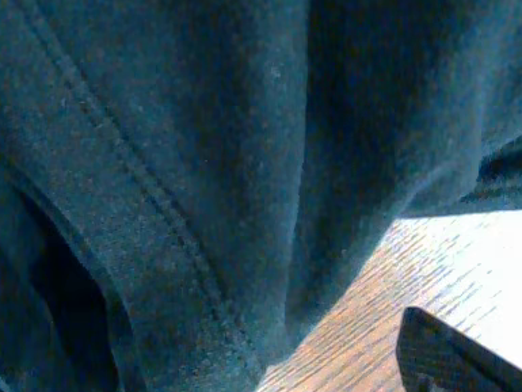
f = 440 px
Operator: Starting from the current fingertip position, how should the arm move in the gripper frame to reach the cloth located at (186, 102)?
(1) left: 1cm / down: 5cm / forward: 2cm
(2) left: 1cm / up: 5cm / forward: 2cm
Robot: (2) left: 1cm / up: 5cm / forward: 2cm
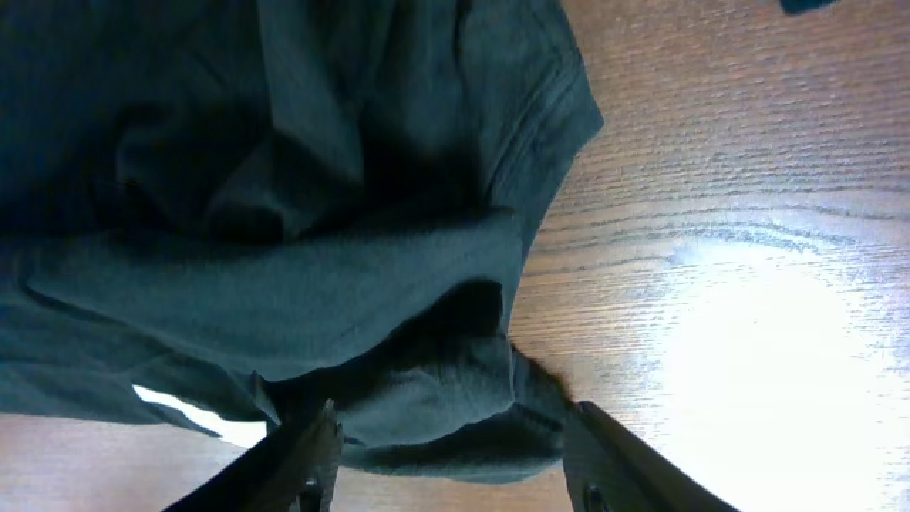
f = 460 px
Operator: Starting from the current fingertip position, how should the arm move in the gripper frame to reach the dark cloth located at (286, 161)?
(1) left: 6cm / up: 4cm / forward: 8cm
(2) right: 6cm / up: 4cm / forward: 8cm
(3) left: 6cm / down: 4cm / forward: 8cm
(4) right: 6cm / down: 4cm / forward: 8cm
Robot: (1) left: 6cm / up: 4cm / forward: 8cm
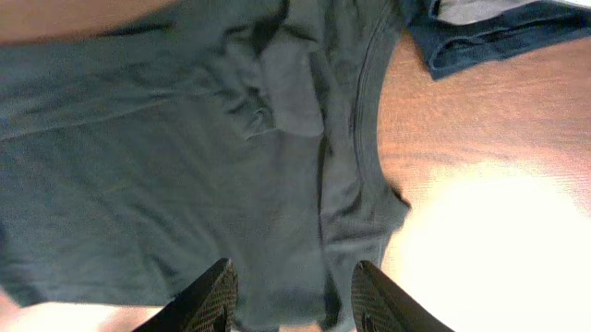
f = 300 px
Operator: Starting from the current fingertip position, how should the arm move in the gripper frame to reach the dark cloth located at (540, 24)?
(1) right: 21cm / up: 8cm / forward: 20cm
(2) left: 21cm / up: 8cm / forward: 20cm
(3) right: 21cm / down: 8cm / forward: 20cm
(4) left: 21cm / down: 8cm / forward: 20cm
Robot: (1) right: 21cm / up: 8cm / forward: 20cm
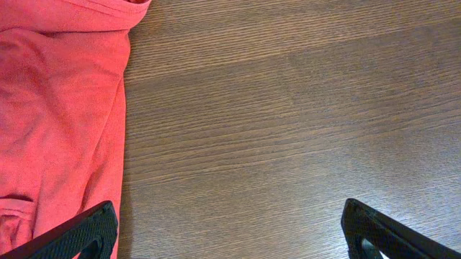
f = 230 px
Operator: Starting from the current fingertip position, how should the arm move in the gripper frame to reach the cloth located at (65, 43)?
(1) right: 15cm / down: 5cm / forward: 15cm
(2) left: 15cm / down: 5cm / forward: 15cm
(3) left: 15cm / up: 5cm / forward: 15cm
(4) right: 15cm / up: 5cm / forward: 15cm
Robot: (3) left: 15cm / up: 5cm / forward: 15cm
